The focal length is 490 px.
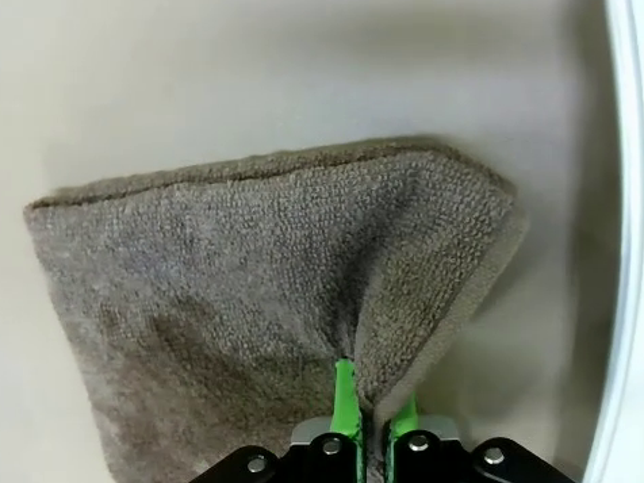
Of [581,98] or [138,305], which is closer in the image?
[581,98]

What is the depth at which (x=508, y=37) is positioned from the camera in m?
0.124

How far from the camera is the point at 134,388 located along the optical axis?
0.555 feet

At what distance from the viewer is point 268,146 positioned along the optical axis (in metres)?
0.144

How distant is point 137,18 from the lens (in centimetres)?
13.9

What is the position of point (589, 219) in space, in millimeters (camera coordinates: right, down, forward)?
(80, -7, 134)

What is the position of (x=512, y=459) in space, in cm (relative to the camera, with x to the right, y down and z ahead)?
(4.0, 4.4, 9.1)

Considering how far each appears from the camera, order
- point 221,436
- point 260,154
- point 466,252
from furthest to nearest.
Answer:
point 221,436, point 260,154, point 466,252

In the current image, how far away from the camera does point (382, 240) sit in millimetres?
129

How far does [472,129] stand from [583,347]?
7.9 cm

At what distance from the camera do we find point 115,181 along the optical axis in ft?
0.507

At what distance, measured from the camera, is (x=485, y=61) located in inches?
5.00

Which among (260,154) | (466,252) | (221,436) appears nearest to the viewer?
(466,252)

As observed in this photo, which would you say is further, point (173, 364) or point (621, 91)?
point (173, 364)

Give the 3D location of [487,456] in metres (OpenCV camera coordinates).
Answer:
(0.035, 0.044, 0.093)

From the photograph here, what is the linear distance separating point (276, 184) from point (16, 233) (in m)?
0.115

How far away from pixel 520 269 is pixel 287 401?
8.4cm

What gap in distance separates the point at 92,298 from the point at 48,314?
35 millimetres

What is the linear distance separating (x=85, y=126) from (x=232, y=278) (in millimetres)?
74

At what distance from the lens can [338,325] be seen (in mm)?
141

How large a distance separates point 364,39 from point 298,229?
0.186 ft

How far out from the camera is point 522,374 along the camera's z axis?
5.91 inches

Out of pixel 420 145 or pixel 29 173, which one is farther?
pixel 29 173
